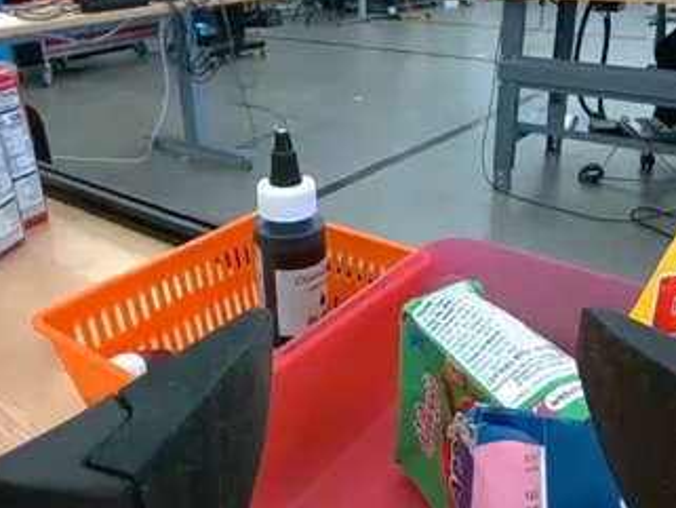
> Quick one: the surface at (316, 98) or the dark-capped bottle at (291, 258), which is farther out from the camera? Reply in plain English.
Looks like the surface at (316, 98).
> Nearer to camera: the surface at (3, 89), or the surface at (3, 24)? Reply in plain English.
The surface at (3, 89), it seems.
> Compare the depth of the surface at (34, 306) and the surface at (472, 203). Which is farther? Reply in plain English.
Looks like the surface at (472, 203).
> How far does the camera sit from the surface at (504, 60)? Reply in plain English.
Estimated at 2.62 m.
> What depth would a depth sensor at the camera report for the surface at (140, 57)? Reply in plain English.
It's about 5.39 m away.
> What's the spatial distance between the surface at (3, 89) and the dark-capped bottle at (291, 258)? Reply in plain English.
~0.29 m
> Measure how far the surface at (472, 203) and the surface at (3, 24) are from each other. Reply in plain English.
I get 1.78 m.
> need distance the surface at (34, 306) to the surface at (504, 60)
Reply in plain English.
Roughly 2.49 m.
